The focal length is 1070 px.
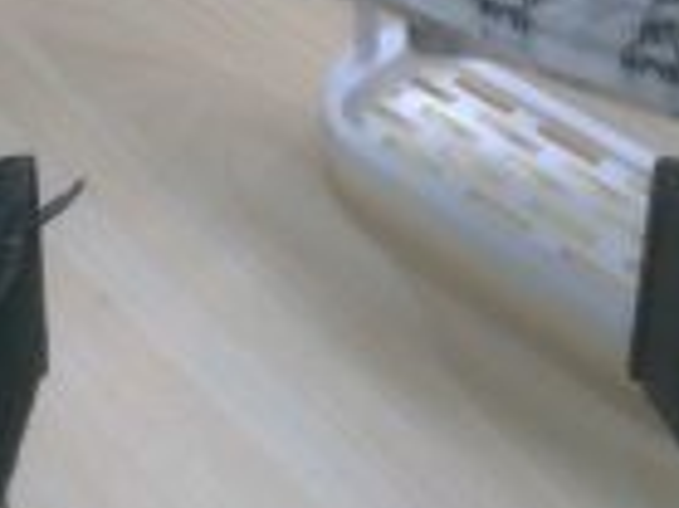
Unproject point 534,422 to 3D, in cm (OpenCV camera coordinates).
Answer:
(4.9, 4.2, 28.3)

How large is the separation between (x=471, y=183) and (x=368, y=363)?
64mm

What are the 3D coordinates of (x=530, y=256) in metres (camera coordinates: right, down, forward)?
(0.049, 0.000, 0.284)

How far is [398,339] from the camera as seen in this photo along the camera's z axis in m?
0.30

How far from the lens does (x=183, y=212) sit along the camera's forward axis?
1.053ft

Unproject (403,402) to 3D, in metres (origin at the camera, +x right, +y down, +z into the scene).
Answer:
(0.016, 0.038, 0.284)

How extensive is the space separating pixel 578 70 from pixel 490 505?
0.11 meters

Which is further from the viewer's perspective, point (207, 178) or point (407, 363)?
point (207, 178)

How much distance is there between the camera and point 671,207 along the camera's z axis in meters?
0.10

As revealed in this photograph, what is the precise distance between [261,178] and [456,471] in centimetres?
11.0

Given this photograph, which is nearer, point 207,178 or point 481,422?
point 481,422

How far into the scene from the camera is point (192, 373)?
0.943 feet

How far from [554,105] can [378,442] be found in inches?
4.84

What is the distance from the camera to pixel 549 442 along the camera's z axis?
279 mm

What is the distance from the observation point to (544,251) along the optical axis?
0.28 m

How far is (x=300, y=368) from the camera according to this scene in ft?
0.95

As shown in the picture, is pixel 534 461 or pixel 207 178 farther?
pixel 207 178

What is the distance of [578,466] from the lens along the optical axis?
275 mm

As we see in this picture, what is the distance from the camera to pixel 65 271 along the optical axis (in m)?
0.31

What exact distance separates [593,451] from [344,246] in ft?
0.29

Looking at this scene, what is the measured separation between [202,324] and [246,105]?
0.286 ft
